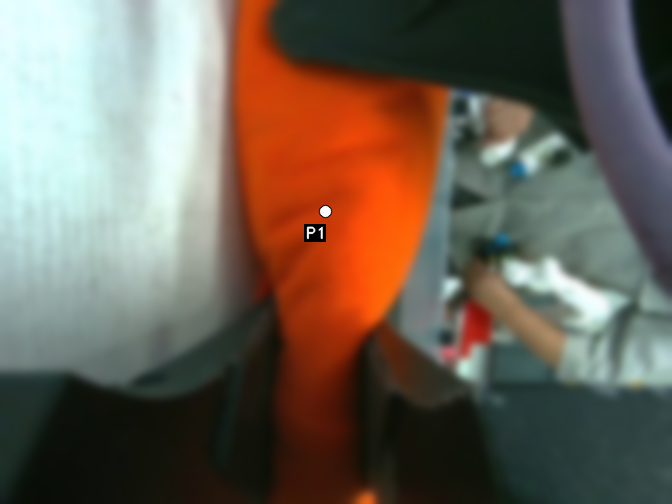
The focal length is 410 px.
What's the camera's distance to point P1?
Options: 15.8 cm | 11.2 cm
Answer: 11.2 cm
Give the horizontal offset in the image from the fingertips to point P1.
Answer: 0.3 cm right
